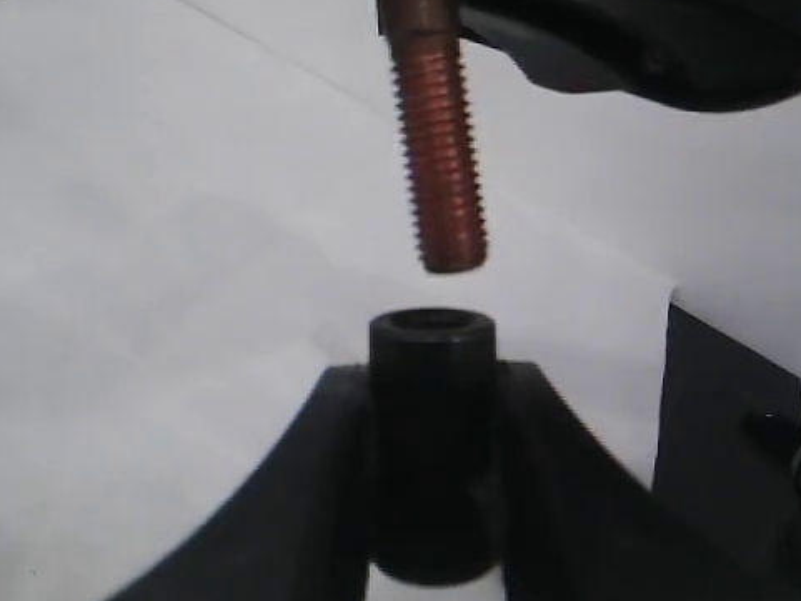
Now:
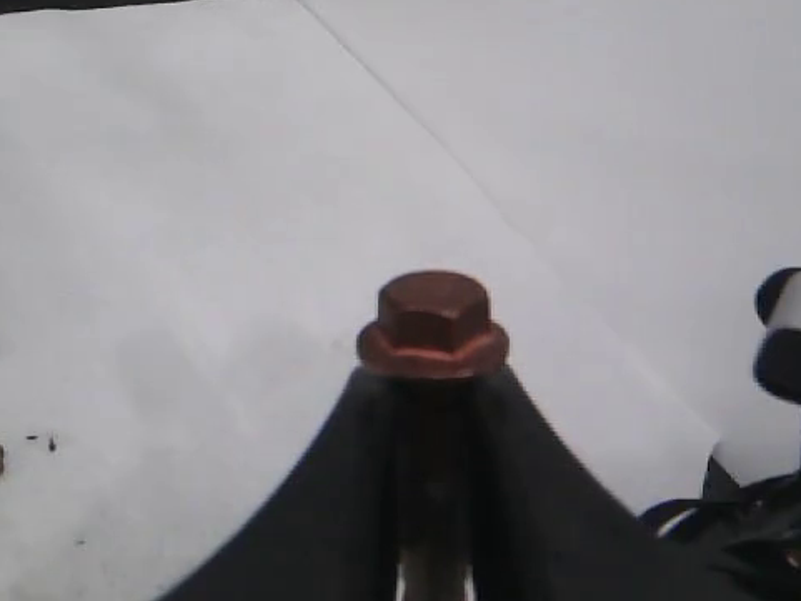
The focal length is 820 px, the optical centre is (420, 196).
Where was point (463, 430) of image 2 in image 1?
on the gripper
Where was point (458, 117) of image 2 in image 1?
[319, 41]
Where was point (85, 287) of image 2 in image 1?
out of view
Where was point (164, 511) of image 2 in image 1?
[35, 500]
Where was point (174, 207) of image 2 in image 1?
[4, 199]
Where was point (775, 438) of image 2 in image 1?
[722, 263]
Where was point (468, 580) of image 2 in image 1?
moved
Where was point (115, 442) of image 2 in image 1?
out of view
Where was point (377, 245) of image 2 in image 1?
[256, 187]
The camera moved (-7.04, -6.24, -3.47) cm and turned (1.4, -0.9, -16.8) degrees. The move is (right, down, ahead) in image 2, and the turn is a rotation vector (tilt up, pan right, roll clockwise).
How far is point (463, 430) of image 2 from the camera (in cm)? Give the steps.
In image 1: it moves with the camera, so can't triangulate
Depth by eye ~ 10.5 cm
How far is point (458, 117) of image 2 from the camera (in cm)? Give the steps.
In image 1: (319, 41)
Lens distortion: small
With the camera's turn undone = (319, 41) rotated by (-1.4, 0.9, 16.8) degrees = (378, 41)
Parallax in x = 378 - 458 = -80 px
Pixels from centre = 378 - 420 = -42 px
Depth = (focal length * move right - pixels from centre * move ahead) / parallax = (820 * (-7.04) - (-42) * (-3.47)) / (-80) = (-5772.8 - 145.74) / (-80) = -5918.54 / (-80) = 74.0 cm
